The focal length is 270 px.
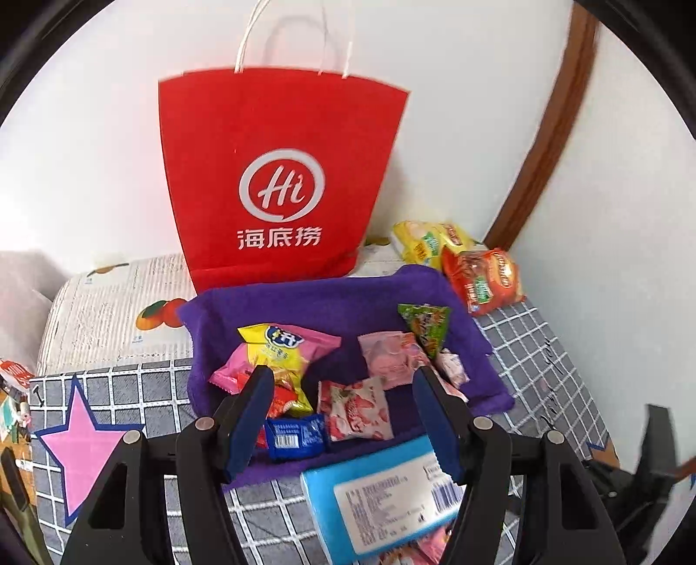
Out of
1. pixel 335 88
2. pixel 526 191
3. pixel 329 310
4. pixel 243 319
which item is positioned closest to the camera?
pixel 335 88

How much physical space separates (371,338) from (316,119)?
0.783 feet

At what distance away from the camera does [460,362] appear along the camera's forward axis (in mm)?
298

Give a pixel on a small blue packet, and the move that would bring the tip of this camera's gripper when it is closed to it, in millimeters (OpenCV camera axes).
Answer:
(293, 437), offset (-42, 83, 76)

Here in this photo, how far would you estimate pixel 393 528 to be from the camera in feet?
0.49

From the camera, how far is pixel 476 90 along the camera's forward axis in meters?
0.31

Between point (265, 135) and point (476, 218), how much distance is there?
22.13 inches

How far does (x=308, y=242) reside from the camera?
1.010 feet

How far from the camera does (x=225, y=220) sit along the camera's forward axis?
248 millimetres

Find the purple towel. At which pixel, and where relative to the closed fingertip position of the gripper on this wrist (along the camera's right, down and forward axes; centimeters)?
(303, 305), offset (-4.8, -3.1, 19.5)

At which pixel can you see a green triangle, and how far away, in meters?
[426,325], 0.321 meters

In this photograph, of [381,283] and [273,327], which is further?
[381,283]

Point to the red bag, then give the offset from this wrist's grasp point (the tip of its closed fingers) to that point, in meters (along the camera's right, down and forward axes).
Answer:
[277,183], offset (-0.062, -0.149, 0.103)

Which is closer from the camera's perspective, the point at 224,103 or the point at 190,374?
the point at 224,103

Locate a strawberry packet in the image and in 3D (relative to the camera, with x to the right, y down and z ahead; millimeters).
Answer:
(356, 409), at (13, 107, 251)

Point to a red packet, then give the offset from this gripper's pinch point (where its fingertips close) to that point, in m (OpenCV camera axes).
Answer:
(283,401), offset (-0.051, 0.052, 0.087)

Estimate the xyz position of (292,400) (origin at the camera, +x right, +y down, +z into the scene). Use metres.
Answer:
(-0.044, 0.087, 0.222)

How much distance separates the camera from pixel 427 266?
397 mm

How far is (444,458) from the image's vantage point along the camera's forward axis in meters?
0.07

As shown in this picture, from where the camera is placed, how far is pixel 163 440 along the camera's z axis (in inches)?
2.53

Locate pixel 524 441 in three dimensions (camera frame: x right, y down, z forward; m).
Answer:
(0.060, 0.046, 0.063)

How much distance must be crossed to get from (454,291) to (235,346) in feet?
1.00

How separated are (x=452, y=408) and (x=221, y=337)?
259 mm
